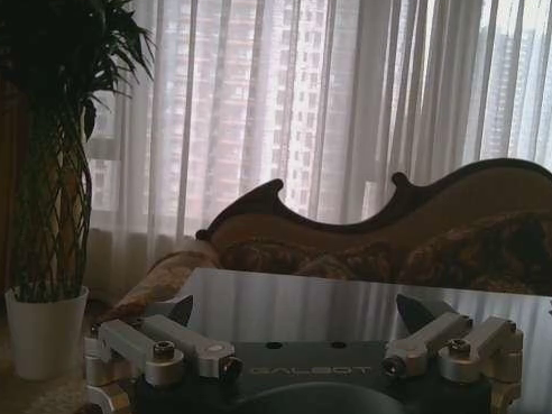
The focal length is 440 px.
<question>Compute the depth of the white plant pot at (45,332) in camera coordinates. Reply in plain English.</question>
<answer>The camera sees the white plant pot at (45,332) at a depth of 1776mm.</answer>
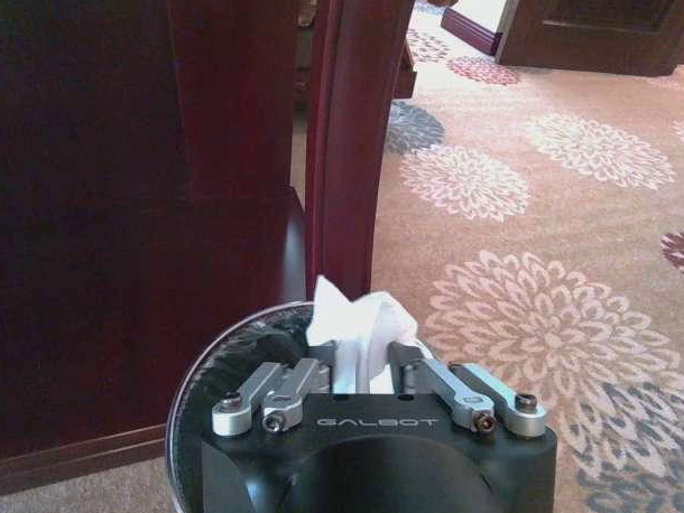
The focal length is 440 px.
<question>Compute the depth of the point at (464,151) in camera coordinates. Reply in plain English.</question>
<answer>The camera sees the point at (464,151) at a depth of 1204mm.</answer>
